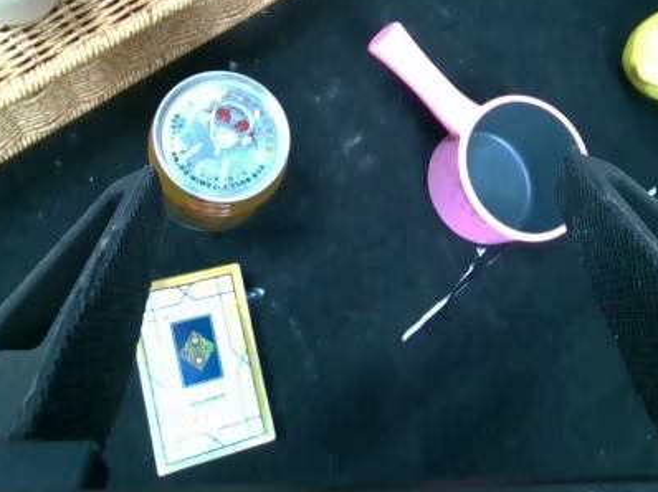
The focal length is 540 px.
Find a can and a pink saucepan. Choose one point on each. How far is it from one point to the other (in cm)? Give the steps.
Can: at (219, 144), depth ≈ 23.4 cm
Pink saucepan: at (513, 136), depth ≈ 34.9 cm
Offset in the image plane ≈ 17.2 cm
Depth offset = 34.9 - 23.4 = 11.5 cm
Straight-line distance = √(offset in the image plane² + depth offset²) = √(17.2² + 11.5²) = 20.7 cm
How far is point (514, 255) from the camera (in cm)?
35.6
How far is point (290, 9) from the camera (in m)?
0.346
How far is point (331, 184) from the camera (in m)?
0.332
